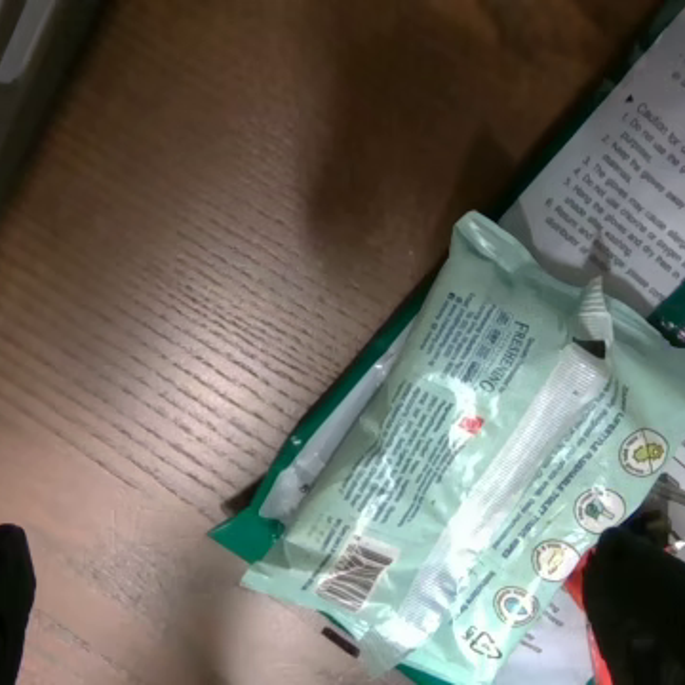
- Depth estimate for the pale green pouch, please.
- 159 mm.
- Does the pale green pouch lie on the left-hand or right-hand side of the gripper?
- Right.
